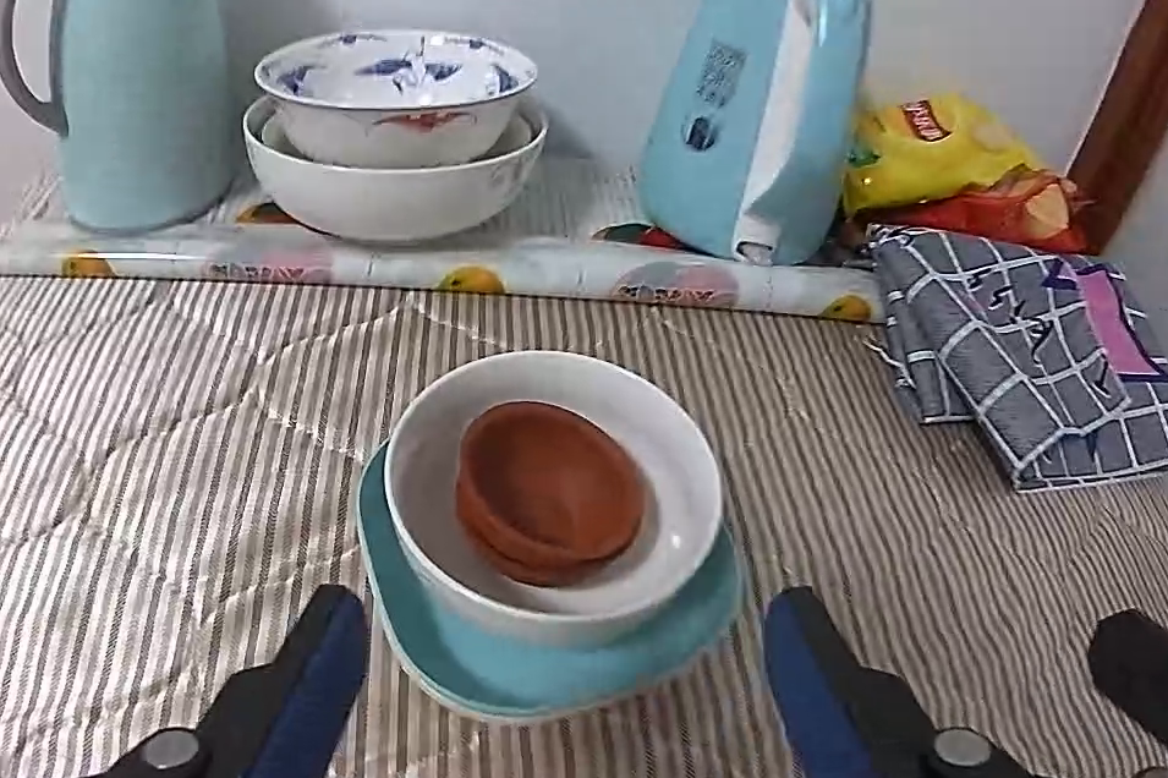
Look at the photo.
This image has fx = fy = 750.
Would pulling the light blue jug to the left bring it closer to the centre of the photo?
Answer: no
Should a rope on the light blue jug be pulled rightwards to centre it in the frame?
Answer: yes
